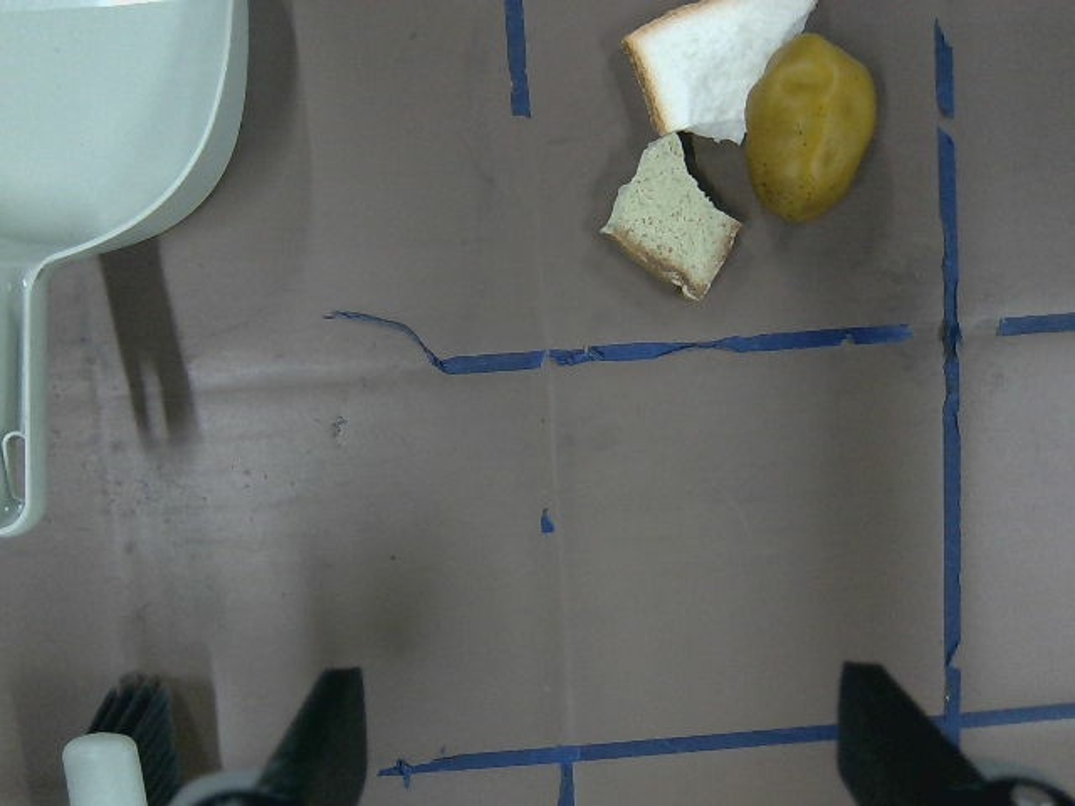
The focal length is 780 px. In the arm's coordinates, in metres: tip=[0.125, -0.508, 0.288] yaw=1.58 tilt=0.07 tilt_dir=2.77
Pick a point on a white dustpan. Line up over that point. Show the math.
White dustpan: at (121, 91)
Going straight down, the gripper lands at: (549, 481)
Gap right in the picture ~ -0.230 m
Gap up in the picture ~ 0.222 m
Picture right, in the arm's axes = (cos(yaw), sin(yaw)) = (cos(1.58), sin(1.58)) = (-0.009, 1.000)
Picture up, in the arm's axes = (-sin(yaw), cos(yaw)) = (-1.000, -0.009)
Move = gap right * picture right + gap up * picture up = -0.230 * (-0.009, 1.000) + 0.222 * (-1.000, -0.009) = (-0.220, -0.232) m
Target = tip + move = (0.125, -0.508) + (-0.220, -0.232) = (-0.095, -0.740) m
Distance to move = sqrt((-0.220)**2 + (-0.232)**2) = 0.320 m
Already lined up (within 0.02 m)? 0.320 >= 0.02, so no
